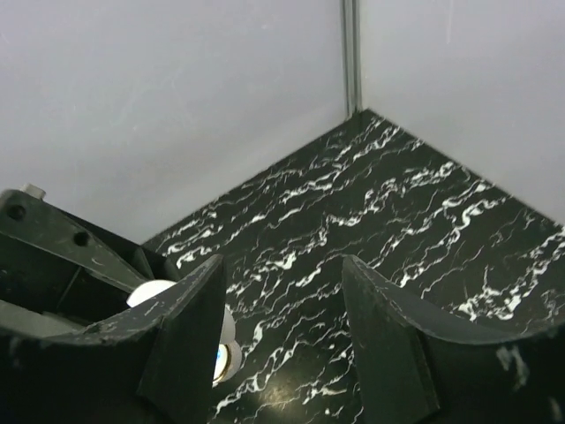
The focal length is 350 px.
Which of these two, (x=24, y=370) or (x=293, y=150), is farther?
(x=293, y=150)

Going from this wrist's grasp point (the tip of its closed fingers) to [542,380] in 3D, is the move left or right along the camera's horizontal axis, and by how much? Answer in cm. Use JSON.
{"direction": "right", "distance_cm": 2.9}

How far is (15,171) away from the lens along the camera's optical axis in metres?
0.56

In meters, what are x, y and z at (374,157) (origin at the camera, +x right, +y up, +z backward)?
(0.197, 0.129, -0.769)

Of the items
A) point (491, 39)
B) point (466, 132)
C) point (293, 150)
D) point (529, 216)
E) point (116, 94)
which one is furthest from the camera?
point (293, 150)

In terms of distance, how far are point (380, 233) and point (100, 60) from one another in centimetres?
55.3

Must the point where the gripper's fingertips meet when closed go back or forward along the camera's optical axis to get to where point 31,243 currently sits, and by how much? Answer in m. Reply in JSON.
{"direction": "forward", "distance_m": 0.024}

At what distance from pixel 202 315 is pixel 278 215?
60.6 centimetres

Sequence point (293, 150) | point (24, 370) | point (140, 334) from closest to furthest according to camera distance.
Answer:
point (24, 370) → point (140, 334) → point (293, 150)

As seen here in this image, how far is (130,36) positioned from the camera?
1.747ft

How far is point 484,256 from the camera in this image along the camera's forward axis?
0.58m

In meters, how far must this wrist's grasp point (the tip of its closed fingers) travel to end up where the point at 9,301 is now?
0.15

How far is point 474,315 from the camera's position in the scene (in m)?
0.53

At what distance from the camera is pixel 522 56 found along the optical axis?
0.49 meters

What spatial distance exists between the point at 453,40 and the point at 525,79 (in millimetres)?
134

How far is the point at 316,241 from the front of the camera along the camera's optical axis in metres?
0.66

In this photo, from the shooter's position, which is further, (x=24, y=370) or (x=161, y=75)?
(x=161, y=75)

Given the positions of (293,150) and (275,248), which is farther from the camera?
(293,150)

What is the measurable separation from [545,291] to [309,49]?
0.62m

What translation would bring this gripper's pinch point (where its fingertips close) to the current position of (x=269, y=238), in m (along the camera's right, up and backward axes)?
(-0.030, -0.025, -0.535)

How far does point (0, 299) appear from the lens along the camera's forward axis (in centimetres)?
17.1

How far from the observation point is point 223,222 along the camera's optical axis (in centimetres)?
72.9

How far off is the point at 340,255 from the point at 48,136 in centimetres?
53.0

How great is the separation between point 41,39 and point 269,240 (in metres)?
0.47

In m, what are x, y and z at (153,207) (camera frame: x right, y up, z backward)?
(-0.289, 0.019, -0.751)

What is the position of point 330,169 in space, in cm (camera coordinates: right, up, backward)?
(9.9, 10.4, -77.0)

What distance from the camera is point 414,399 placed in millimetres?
67
